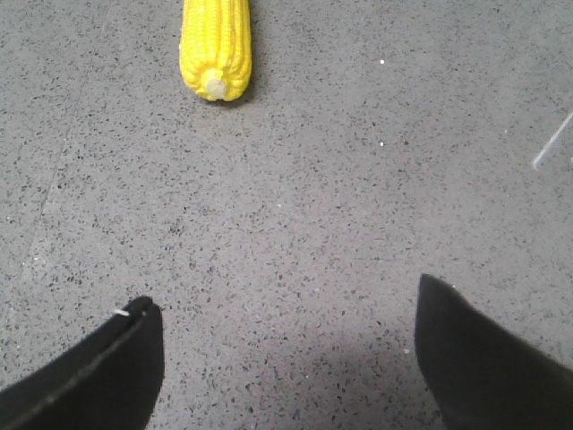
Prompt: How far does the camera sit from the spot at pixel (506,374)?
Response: 7.6 cm

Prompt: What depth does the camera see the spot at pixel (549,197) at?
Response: 29.2 cm

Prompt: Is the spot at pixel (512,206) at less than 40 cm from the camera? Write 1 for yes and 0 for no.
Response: 1

